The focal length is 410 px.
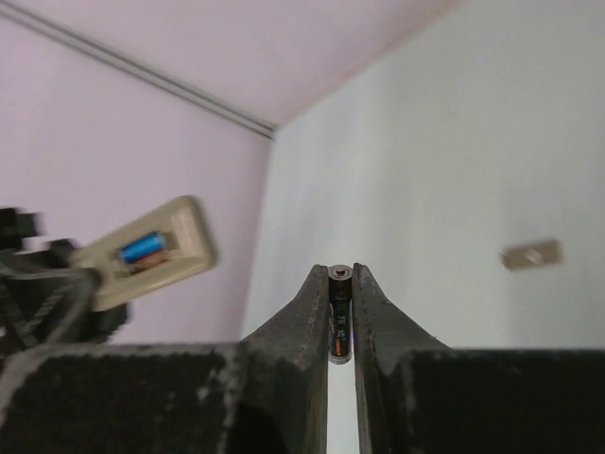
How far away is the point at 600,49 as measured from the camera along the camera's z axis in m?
0.393

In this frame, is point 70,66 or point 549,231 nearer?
point 549,231

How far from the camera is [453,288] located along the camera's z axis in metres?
0.464

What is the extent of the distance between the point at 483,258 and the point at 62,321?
401mm

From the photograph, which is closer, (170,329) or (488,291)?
(488,291)

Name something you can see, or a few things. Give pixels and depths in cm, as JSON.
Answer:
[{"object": "black battery", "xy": [340, 320], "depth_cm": 13.2}]

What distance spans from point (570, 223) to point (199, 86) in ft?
2.687

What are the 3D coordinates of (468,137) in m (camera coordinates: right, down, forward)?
(0.216, -0.116, 0.510)

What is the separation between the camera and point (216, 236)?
3.104 feet

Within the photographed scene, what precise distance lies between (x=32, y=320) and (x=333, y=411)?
40.3 centimetres

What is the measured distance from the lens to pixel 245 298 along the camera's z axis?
0.956m

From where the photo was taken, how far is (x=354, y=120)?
2.455 ft

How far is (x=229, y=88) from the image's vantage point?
93.8cm

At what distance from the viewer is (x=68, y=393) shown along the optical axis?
0.034m

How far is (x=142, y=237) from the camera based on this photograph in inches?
10.73

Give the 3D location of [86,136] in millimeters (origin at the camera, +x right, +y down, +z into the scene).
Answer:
(-418, -176, 835)

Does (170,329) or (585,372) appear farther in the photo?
(170,329)

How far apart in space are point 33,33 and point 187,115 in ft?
1.000
